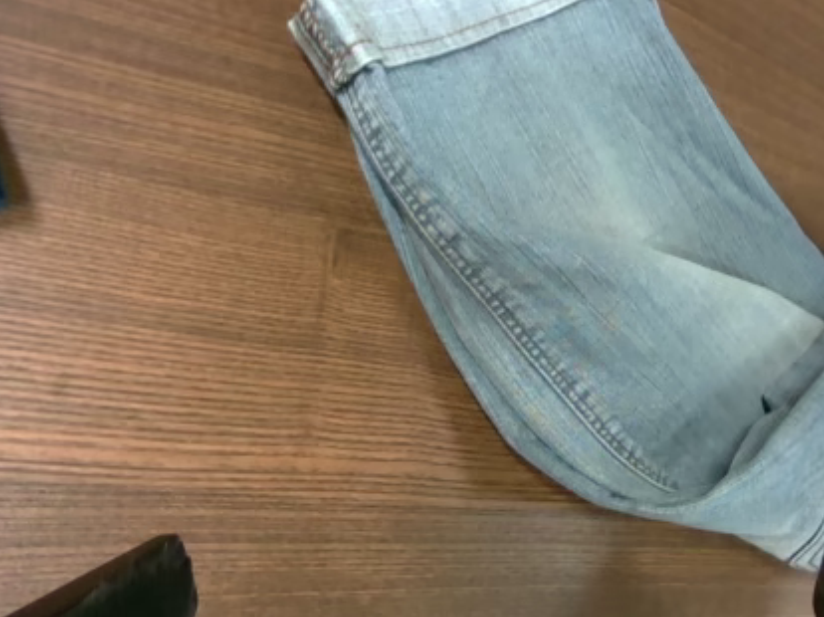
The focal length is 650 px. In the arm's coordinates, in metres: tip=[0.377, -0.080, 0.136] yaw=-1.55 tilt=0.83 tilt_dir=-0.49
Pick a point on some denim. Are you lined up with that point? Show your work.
Denim: pixel (759, 407)
Spot straight below the gripper: (300, 527)
Error right in the picture ≈ 0.221 m
Error up in the picture ≈ 0.057 m
Picture right, in the arm's axes = (cos(yaw), sin(yaw)) = (cos(-1.55), sin(-1.55)) = (0.021, -1.000)
Picture up, in the arm's axes = (-sin(yaw), cos(yaw)) = (1.000, 0.021)
Move = error right * picture right + error up * picture up = 0.221 * (0.021, -1.000) + 0.057 * (1.000, 0.021) = (0.062, -0.220) m
New position = tip + move = (0.377, -0.080) + (0.062, -0.220) = (0.439, -0.300) m
Length of the move = sqrt(0.062^2 + (-0.220)^2) = 0.229 m
Lined up (within 0.02 m)? 0.229 >= 0.02, so no
